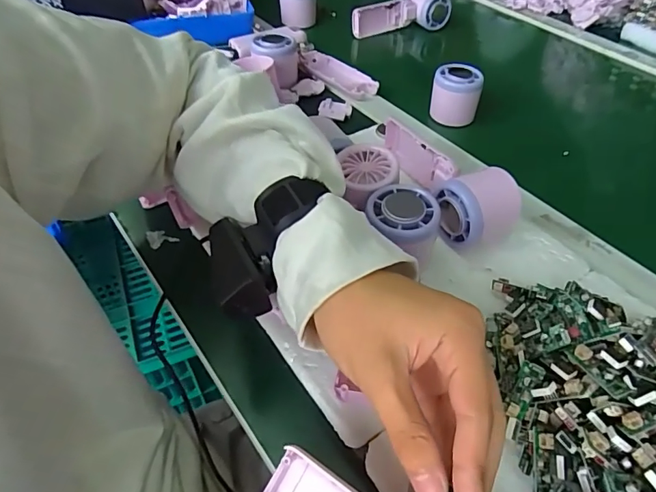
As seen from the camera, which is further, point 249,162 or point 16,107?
point 249,162

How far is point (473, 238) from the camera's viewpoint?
365mm

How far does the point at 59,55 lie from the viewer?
262 mm

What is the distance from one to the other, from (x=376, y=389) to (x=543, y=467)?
4.63 inches

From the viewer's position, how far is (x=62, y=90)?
0.263 meters

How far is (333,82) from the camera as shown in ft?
1.923

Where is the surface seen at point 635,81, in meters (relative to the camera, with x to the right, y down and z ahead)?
(0.518, -0.276, 0.740)

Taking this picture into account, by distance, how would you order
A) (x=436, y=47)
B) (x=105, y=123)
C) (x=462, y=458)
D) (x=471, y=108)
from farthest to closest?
(x=436, y=47), (x=471, y=108), (x=105, y=123), (x=462, y=458)

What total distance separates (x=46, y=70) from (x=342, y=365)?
0.712 ft

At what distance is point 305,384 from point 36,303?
6.35 inches

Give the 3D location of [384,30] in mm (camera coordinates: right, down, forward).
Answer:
(91, -341, 730)

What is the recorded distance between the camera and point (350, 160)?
14.70 inches

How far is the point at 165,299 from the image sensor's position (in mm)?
368

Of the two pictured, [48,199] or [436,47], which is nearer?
[48,199]

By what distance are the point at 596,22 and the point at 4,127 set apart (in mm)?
844

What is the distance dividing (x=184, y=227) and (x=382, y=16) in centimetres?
49.7

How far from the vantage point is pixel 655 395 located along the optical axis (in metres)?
0.240

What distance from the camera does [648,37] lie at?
69.6 cm

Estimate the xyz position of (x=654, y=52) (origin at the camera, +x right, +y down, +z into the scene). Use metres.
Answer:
(0.512, -0.304, 0.687)

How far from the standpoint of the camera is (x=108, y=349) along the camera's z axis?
33.2cm

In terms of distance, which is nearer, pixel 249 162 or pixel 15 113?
pixel 15 113

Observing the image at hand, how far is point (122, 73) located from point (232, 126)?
6.7 centimetres

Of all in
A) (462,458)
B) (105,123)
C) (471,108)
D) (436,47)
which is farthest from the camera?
(436,47)
